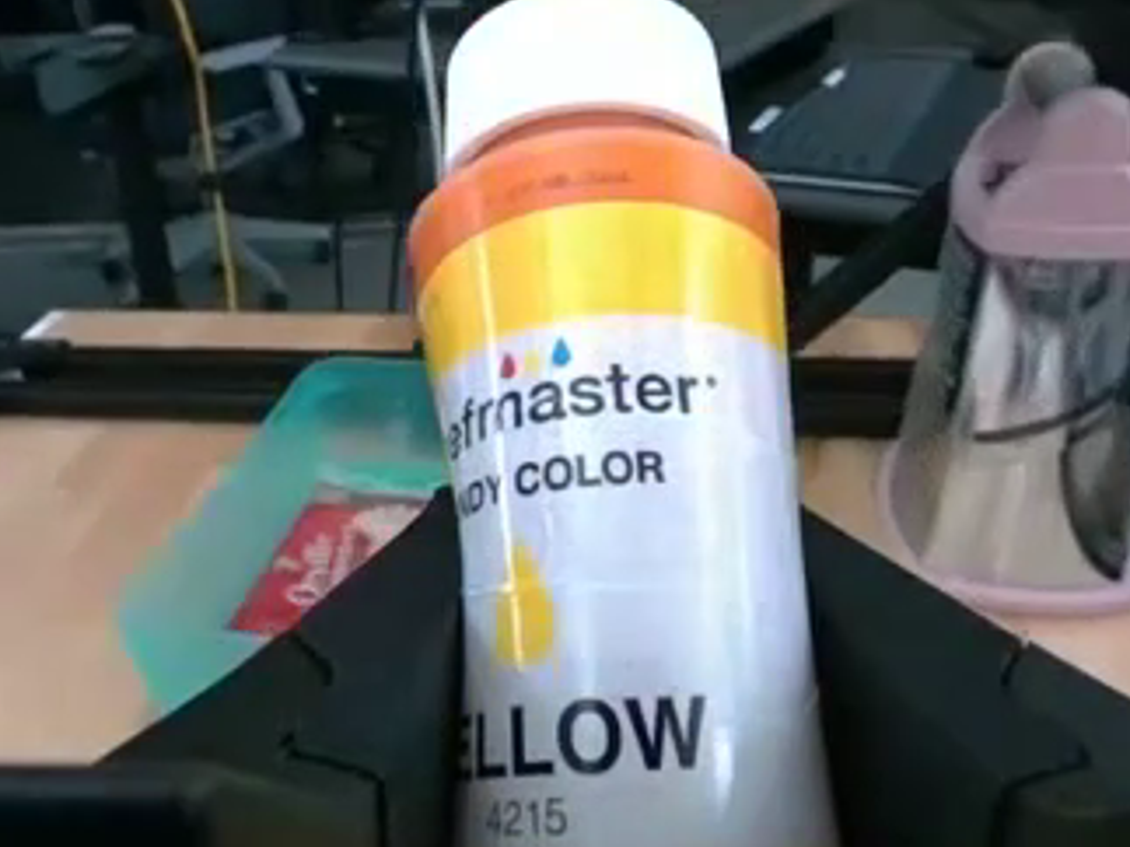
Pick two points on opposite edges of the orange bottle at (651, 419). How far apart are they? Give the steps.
Real size: about 2.7 cm
Edge pixels: (447, 433), (789, 410)
Size in the image = sqrt((789 - 447)^2 + (433 - 410)^2) = 343 px
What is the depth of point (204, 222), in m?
2.840
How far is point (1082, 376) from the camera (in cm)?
52.6
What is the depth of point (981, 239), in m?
0.514
